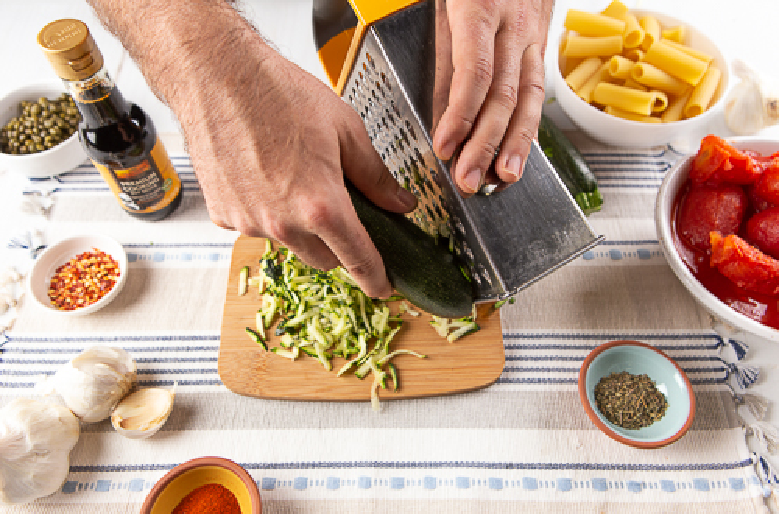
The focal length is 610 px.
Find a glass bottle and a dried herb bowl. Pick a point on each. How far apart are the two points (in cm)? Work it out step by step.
Glass bottle: at (112, 125), depth ≈ 42.7 cm
Dried herb bowl: at (656, 374), depth ≈ 41.9 cm
Difference across the image ≈ 41.2 cm
Depth difference = 42.7 − 41.9 = 0.8 cm
Total distance = √(difference across the image² + depth difference²) = √(41.2² + 0.8²) = 41.2 cm
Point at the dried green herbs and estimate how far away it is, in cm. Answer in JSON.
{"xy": [630, 401], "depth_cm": 40.4}
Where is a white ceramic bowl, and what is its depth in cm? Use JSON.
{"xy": [639, 130], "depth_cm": 49.0}
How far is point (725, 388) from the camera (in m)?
0.433
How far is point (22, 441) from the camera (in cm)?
38.4
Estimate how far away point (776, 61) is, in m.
0.582
